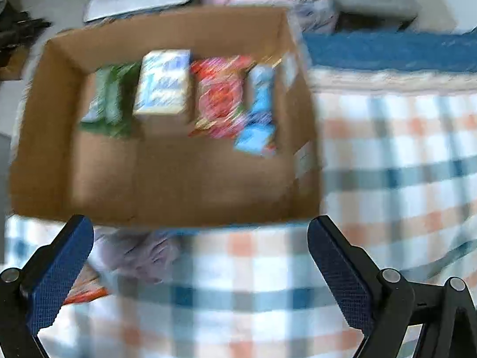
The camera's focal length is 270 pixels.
Input: If the arm on the image's right takes whichever of the two is further right, which does it take, the blue packet seen at (x=258, y=115) or the orange-red snack packet seen at (x=85, y=291)? Format: JSON
Output: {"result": "the blue packet"}
Input: If things can only be pushed leftward in the camera's view, which of the white-blue pack seen at (x=164, y=82) or the blue packet seen at (x=258, y=115) should be pushed to widen the gap between them? Format: JSON
Output: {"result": "the white-blue pack"}
Input: After turning the printed photo 180 degrees, which side of the green packet seen at (x=109, y=101) is the red packet seen at (x=219, y=97) on, left or right? Format: JSON
Output: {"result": "left"}
Input: Of left or right, which half of the picture lacks the orange-red snack packet seen at (x=85, y=291)? Format: JSON
Output: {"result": "right"}
Input: Was the camera aimed too far left to have the green packet seen at (x=109, y=101) centred? Format: JSON
Output: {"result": "no"}
Input: If you covered the half of the photo that does show the pale lilac soft pack seen at (x=140, y=253), which half would stay visible, right or left? Format: JSON
Output: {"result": "right"}
